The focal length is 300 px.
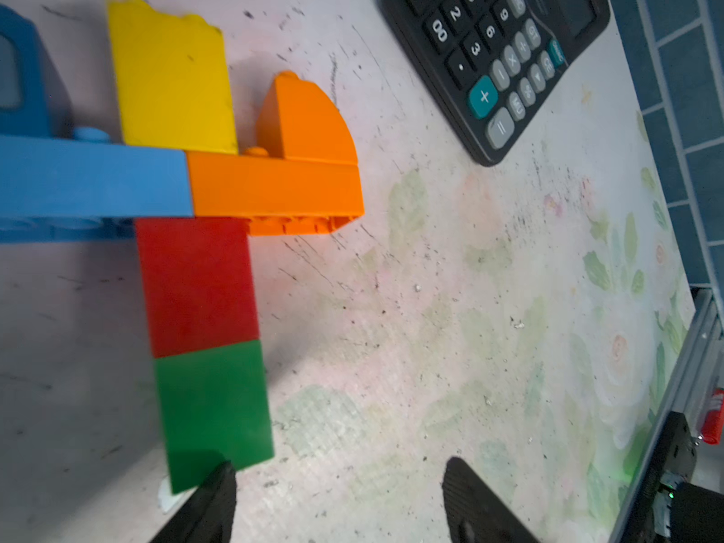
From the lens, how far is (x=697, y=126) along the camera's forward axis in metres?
0.403

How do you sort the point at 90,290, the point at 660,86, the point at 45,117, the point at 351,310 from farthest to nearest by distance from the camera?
the point at 660,86, the point at 351,310, the point at 90,290, the point at 45,117

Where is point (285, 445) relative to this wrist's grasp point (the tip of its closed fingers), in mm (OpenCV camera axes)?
(-27, 16, 37)

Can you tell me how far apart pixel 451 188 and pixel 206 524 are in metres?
0.193

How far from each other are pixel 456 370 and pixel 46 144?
200 mm

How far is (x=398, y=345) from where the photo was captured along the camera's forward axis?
16.7cm

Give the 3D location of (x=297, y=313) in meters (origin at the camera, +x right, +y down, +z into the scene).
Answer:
(-0.030, 0.018, 0.136)

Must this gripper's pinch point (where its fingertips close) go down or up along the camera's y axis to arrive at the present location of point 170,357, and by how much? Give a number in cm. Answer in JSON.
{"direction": "up", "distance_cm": 3.4}

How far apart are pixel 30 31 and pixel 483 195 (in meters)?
0.219

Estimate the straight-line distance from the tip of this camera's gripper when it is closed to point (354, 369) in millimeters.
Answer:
60

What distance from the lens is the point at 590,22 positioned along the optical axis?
0.770ft

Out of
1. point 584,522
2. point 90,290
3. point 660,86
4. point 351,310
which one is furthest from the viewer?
point 660,86

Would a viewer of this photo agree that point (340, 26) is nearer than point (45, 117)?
No

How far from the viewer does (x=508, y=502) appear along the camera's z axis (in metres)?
0.206

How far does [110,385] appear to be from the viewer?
9.8 cm

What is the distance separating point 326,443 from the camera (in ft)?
0.456

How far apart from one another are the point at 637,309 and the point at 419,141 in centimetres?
31.3

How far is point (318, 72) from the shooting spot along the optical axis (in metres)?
0.155

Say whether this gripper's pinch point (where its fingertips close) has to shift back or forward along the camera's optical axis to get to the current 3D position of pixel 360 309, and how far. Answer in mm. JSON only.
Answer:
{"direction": "forward", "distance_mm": 64}

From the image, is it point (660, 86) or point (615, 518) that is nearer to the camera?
point (615, 518)

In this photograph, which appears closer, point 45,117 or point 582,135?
point 45,117

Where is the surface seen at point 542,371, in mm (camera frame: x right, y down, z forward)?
(137, 72, 238)

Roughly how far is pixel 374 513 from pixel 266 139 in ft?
0.569

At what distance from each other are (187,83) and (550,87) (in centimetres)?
23.7

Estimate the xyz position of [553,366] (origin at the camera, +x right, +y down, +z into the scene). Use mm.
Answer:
(149, 71, 246)

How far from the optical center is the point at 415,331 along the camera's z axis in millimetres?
174

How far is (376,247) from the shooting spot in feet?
0.541
